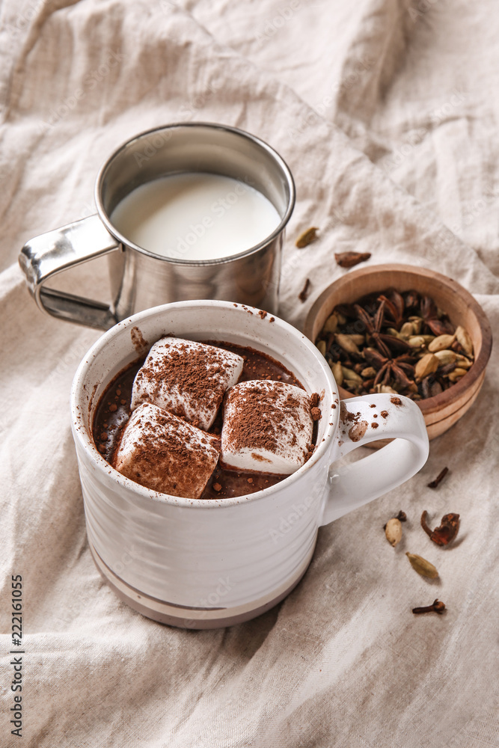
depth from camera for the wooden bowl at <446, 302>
The depth is 0.502 metres.
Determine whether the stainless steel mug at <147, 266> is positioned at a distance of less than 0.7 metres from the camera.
yes
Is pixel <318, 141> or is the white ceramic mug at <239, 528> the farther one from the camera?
That's pixel <318, 141>.
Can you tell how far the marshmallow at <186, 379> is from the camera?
I'd say 0.398 metres.
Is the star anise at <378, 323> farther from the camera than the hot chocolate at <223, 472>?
yes
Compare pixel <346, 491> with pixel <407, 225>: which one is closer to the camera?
That would be pixel <346, 491>.
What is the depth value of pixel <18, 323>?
It's roughly 0.507 metres from the lens.
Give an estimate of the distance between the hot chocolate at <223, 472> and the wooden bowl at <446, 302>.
Roughly 0.165 metres.
